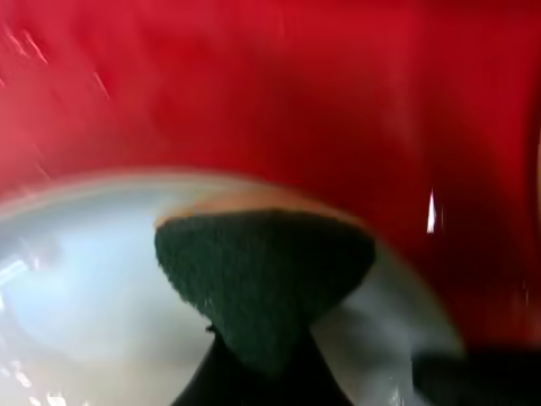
Question: At what distance from the camera does the dark green sponge at [264, 283] appear (cm)?
Answer: 7.3

Question: How much extra distance from the camera does pixel [98, 177] have compared with pixel [263, 266] (cm)?
Answer: 2.6

Question: dist pixel [56, 65] to the dark green sponge at [264, 283] (cm)?
Answer: 7.9

Question: Along the viewing direction, how far away is pixel [50, 263] (cm)?
Answer: 9.5

Question: Between pixel [263, 266] and pixel [117, 257], how far is it (cm)?
Answer: 4.7

Question: Can you tell how far pixel [135, 258] is from the camera (cm)?
Answer: 9.9

Question: How distant is pixel [50, 263] from pixel [342, 134] (cm)?
Answer: 9.1

